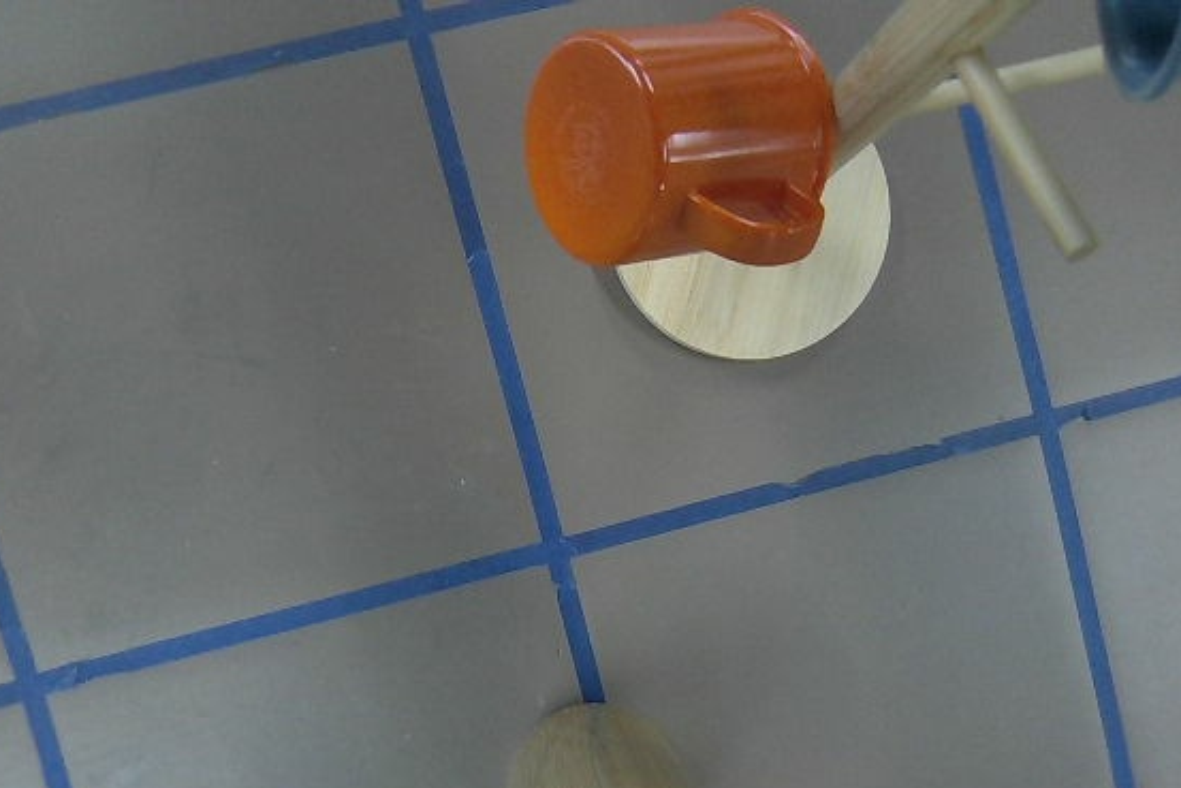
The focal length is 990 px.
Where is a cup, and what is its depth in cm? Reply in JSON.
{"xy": [678, 137], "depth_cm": 27.5}
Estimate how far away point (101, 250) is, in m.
0.43
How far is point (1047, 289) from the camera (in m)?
0.46
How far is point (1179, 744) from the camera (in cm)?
47.8
